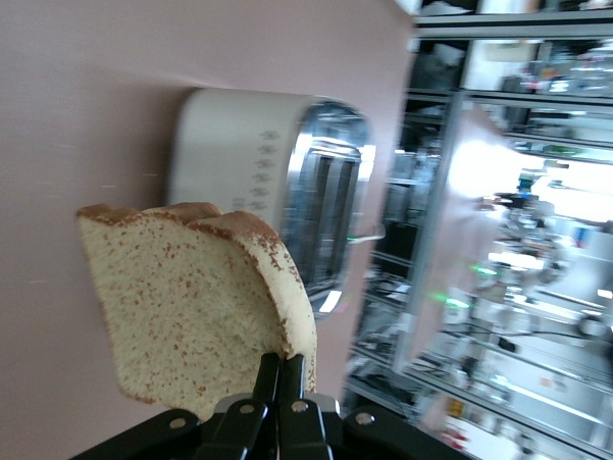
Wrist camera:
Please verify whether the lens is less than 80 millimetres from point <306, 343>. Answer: no
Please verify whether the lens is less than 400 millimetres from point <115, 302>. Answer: yes
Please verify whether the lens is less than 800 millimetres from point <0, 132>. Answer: yes
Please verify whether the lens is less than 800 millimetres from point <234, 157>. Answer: yes
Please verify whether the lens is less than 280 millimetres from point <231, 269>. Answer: yes
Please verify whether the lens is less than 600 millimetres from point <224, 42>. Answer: yes
